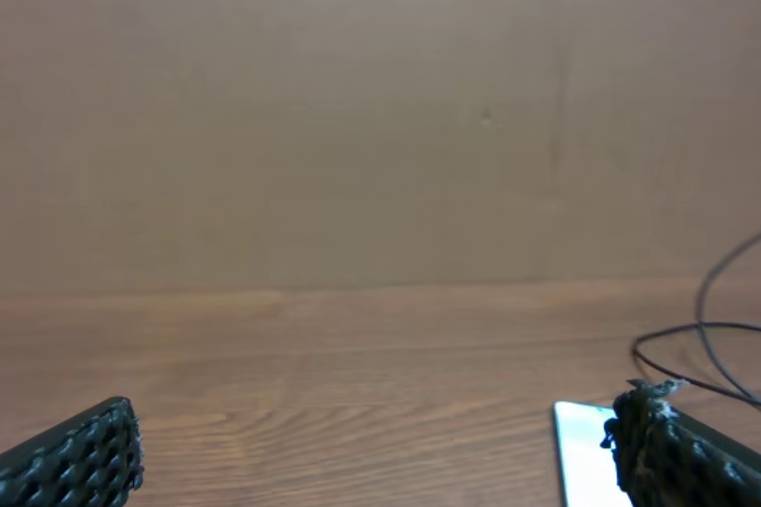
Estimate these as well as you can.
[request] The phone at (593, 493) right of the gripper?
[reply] yes
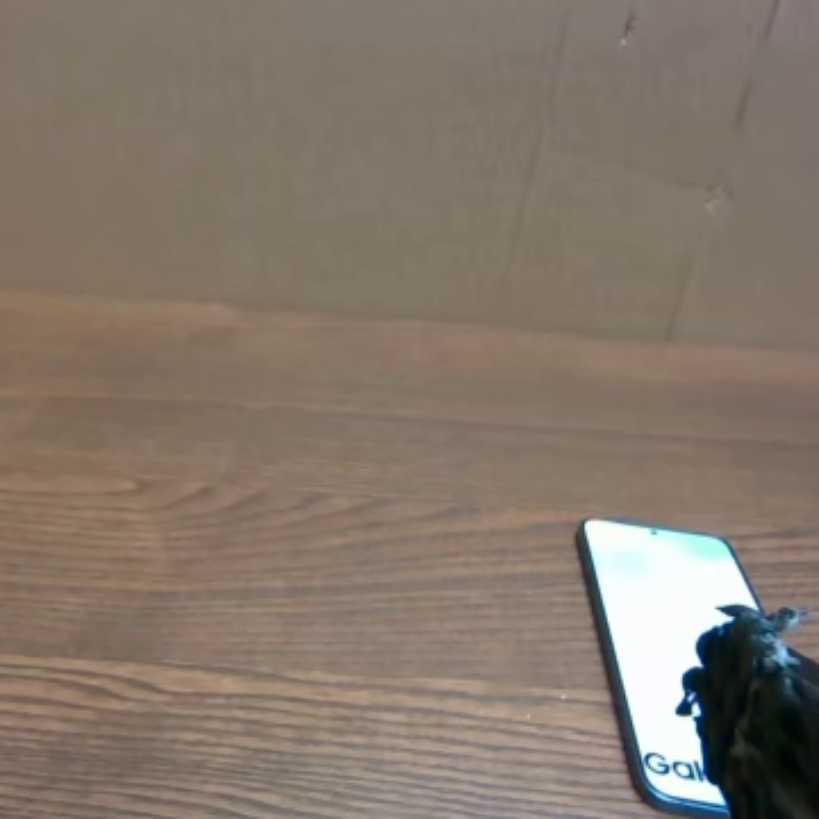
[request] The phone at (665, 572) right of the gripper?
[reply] yes
